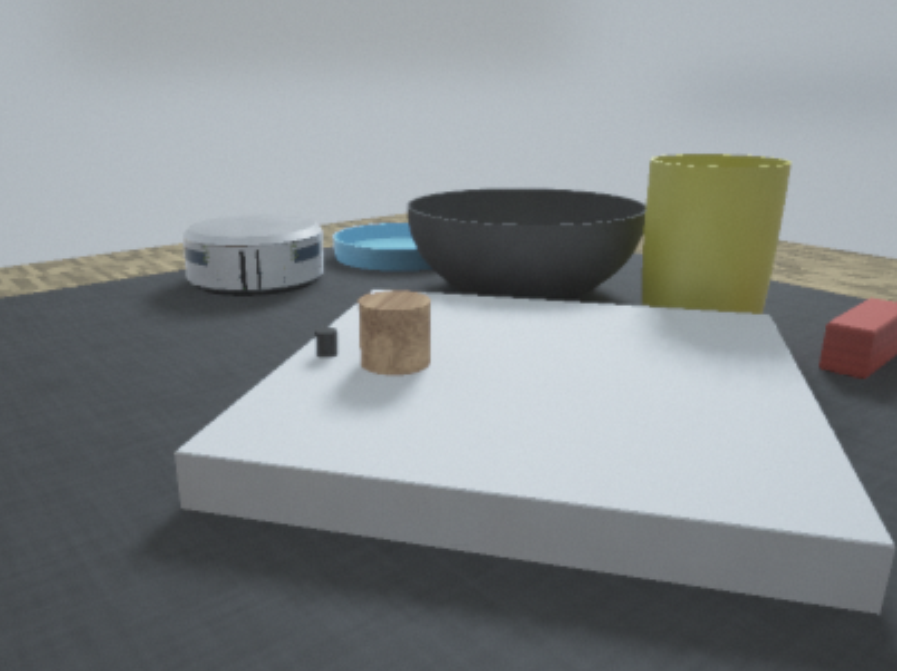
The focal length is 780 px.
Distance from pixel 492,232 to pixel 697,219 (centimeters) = 10
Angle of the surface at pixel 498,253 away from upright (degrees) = 15
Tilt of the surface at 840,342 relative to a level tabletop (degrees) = 90
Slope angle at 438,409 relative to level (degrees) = 0
